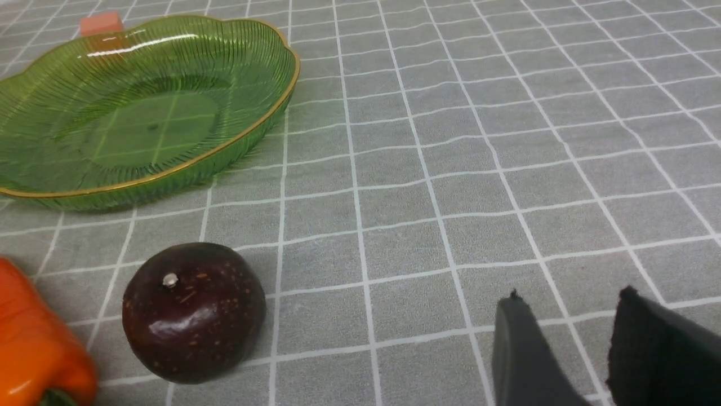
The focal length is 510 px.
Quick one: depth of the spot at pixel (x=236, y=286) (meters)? It's 0.234m away.
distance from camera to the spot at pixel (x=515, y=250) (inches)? The depth is 11.5in.
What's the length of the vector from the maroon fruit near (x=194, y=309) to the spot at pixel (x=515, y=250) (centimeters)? About 17.4cm.
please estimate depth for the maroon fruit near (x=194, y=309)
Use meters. About 0.222m.
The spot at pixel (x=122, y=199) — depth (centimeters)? It's 32.9cm away.
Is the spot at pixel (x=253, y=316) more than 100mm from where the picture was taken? Yes.
